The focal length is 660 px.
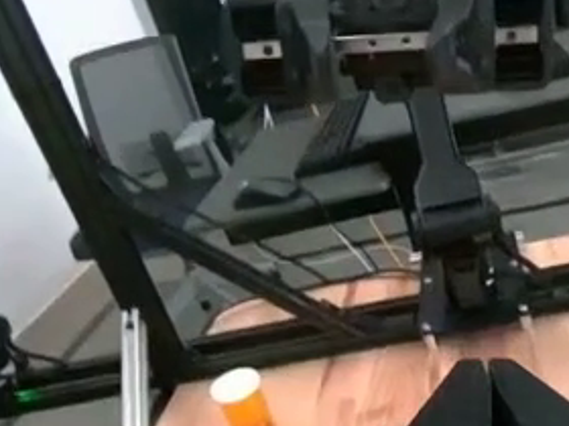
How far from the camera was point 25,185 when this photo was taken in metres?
3.49

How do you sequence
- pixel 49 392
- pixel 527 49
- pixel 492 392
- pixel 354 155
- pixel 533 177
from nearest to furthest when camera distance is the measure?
pixel 492 392, pixel 527 49, pixel 49 392, pixel 354 155, pixel 533 177

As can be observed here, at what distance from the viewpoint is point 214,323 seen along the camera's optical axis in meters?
0.90

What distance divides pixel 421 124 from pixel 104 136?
2.36 meters

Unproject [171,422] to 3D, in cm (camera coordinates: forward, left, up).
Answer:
(73.9, 11.8, -22.8)

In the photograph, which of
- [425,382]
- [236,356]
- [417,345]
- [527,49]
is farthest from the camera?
[236,356]

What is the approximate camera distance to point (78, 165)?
2.382 ft

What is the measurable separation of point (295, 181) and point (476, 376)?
1066mm

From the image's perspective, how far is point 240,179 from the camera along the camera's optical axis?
130.1 cm

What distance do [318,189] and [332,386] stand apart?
516 millimetres

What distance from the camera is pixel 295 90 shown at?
0.39 metres

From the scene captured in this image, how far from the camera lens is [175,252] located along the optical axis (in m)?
0.74

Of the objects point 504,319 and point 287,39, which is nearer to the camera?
point 287,39

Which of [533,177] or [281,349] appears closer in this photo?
[281,349]

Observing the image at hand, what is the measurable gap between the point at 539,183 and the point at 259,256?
244.3 centimetres

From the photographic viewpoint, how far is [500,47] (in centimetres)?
36.8

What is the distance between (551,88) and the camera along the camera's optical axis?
989 millimetres

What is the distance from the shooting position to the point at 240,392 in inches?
24.62

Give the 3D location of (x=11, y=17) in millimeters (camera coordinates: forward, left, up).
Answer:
(681, 239, 175)

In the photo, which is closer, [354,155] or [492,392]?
[492,392]

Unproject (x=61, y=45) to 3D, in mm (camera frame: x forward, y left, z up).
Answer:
(3361, 973, 750)

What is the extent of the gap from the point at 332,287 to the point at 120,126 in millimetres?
2172

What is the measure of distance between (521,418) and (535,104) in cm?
98.6
